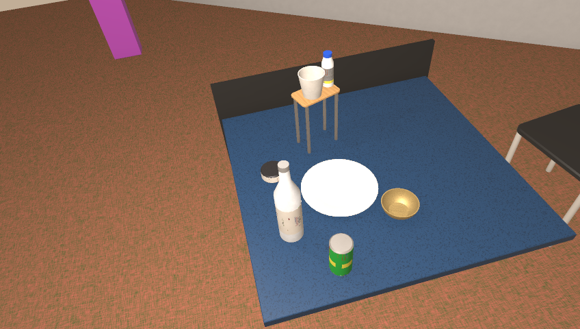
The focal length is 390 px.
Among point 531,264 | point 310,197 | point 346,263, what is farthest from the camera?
point 531,264

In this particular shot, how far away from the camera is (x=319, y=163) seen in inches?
55.04

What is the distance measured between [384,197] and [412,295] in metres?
0.775

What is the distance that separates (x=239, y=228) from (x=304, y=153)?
83.1 centimetres

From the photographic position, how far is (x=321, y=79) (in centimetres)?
127.1

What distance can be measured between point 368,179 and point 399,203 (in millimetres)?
134

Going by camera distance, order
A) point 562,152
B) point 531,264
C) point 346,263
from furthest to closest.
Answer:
point 531,264, point 562,152, point 346,263

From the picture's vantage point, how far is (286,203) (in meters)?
1.064

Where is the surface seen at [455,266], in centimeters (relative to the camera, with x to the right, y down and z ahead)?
(46.6, 28.6, 109.7)

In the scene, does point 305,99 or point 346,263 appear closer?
point 346,263

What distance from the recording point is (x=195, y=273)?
1.949 m

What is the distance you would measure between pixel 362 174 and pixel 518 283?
103.8 cm

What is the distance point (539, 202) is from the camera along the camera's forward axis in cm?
122.9

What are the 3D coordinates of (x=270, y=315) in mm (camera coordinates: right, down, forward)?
(-52, 402, 1037)

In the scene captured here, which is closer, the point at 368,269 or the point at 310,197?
the point at 368,269

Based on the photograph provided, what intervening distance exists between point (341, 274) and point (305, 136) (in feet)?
2.023

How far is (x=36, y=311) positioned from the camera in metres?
1.871

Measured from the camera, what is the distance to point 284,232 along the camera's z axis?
1166mm

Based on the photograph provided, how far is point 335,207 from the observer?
1.270m

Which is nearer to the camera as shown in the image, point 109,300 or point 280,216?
point 280,216

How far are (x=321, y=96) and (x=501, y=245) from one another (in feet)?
2.360

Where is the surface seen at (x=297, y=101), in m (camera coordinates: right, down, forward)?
(0.027, -0.216, 1.328)

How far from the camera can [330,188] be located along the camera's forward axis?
4.366ft
